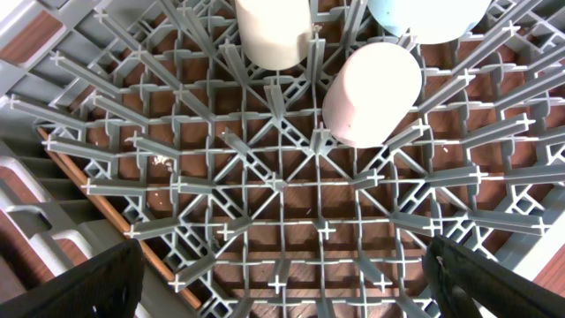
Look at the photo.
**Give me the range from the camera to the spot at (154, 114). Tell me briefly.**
Close to 32 cm.

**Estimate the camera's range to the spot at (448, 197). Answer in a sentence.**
It's 28 cm away.

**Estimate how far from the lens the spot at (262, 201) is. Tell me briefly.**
Close to 30 cm.

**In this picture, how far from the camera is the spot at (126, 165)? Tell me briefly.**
About 32 cm.

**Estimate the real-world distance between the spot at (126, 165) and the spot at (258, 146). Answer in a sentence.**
It's about 15 cm.

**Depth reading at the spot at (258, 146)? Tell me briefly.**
31 cm.

